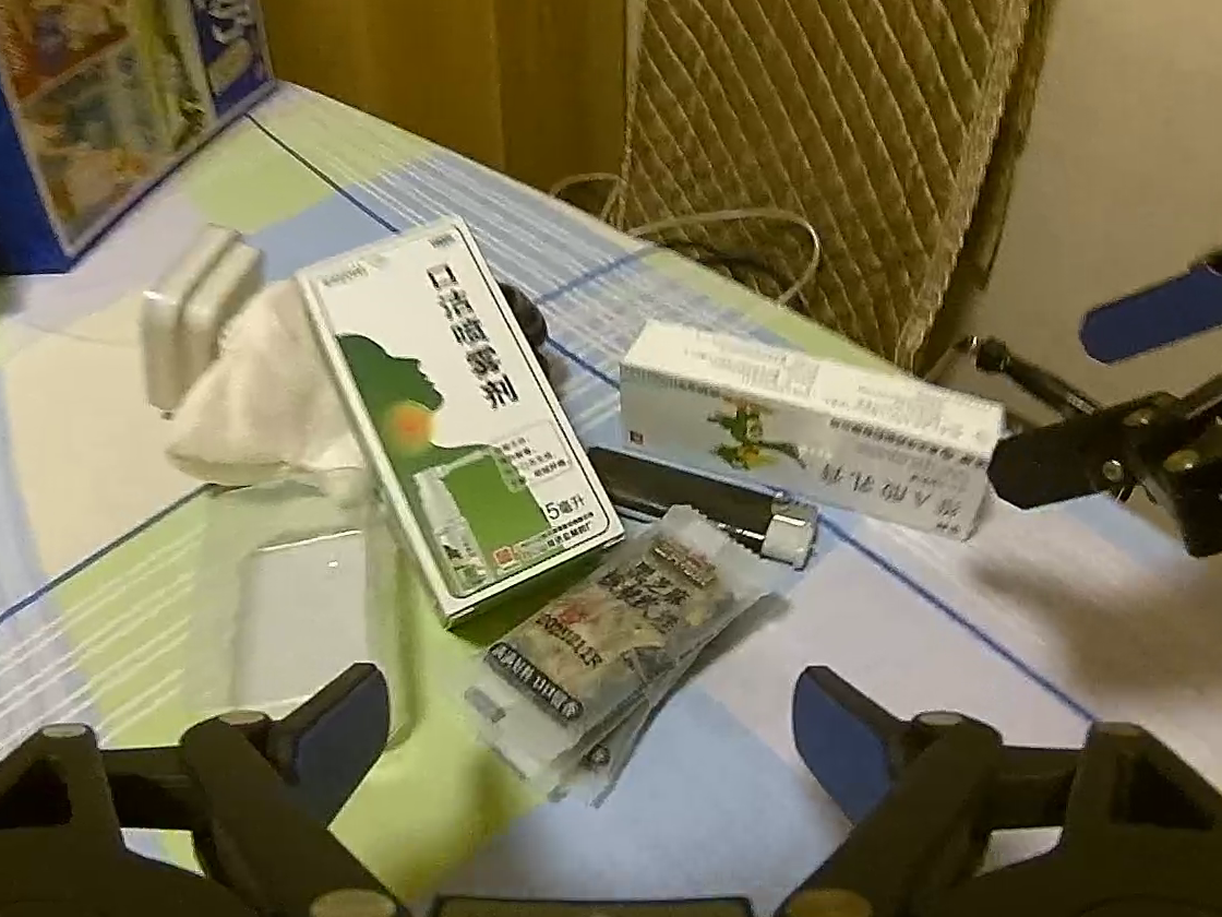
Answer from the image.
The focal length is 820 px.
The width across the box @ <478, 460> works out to 5.6 cm.
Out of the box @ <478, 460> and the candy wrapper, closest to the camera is the candy wrapper.
